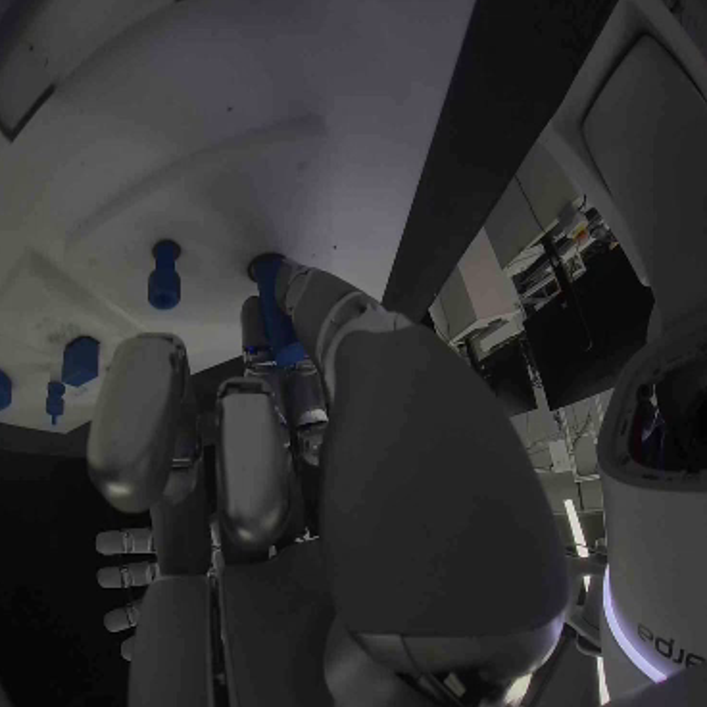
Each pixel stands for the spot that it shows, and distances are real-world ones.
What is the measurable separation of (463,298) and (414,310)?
127.1 cm

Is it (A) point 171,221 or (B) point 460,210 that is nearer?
(A) point 171,221

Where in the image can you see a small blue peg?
(269, 317)

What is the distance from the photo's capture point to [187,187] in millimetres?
75

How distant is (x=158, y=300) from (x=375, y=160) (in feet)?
0.334

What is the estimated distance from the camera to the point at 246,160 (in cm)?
7.9

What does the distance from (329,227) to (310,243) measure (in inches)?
0.47

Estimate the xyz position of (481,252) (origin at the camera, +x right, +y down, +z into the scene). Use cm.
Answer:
(77.8, -50.7, 144.1)

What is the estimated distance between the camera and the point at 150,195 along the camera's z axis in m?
0.069

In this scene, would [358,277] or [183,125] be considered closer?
[183,125]

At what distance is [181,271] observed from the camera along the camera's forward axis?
10.6 cm

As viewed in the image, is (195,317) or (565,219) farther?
(565,219)

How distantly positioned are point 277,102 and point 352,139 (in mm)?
33

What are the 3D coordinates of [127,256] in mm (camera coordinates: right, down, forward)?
(-95, -35, 82)

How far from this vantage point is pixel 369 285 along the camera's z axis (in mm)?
203

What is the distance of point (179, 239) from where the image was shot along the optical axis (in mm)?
90

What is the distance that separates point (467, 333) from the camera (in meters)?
1.530

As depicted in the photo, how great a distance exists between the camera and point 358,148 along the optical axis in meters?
0.096
